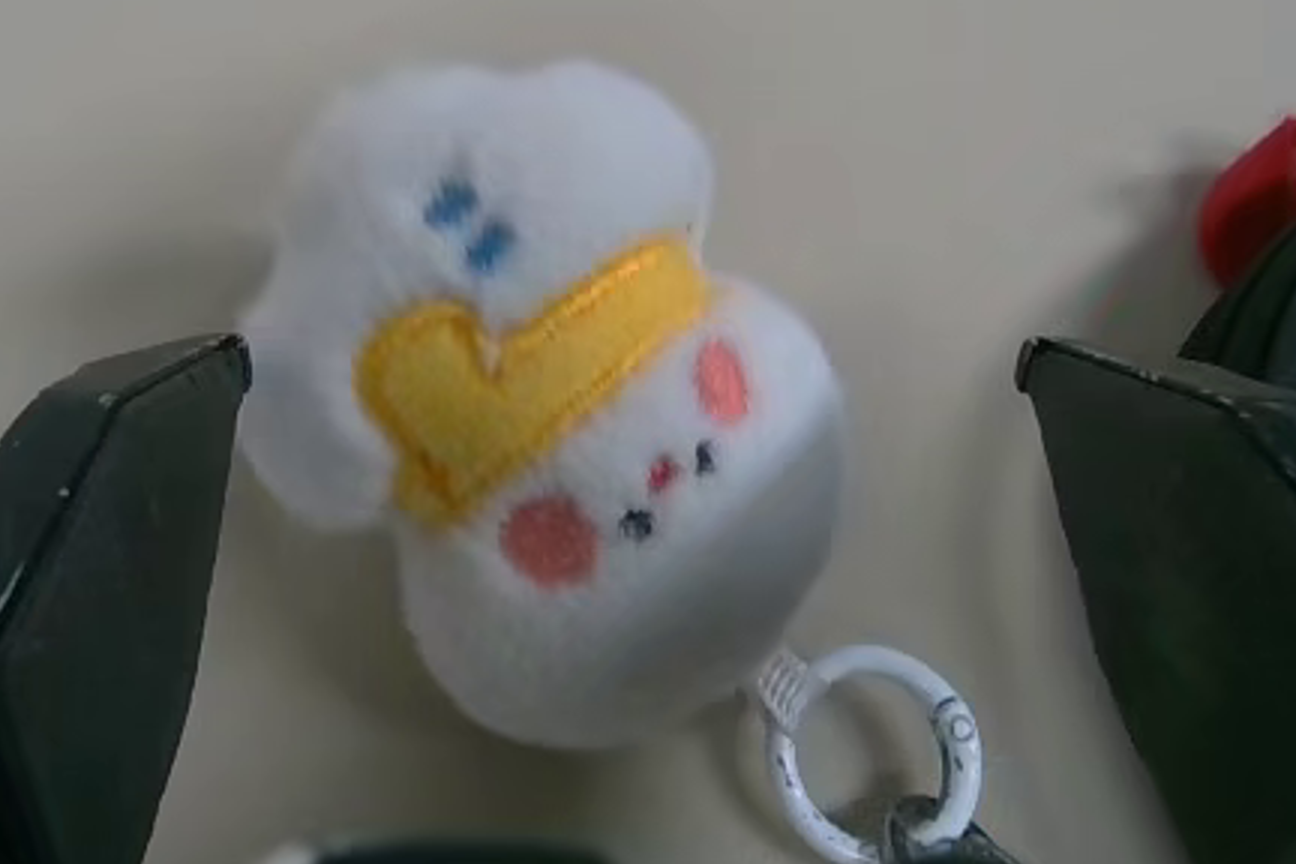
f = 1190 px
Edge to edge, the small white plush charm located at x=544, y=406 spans 1.9 in.
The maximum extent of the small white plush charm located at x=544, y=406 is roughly 2.7 in.
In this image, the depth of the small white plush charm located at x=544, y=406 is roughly 4.2 in.
